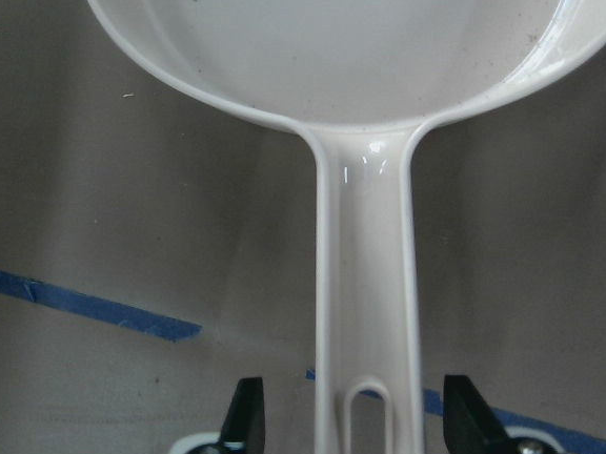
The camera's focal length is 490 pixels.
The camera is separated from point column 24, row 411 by 228 millimetres.
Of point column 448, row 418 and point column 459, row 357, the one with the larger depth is point column 459, row 357.
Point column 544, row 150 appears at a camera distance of 214 millimetres.
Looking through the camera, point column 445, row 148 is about 217 millimetres away.
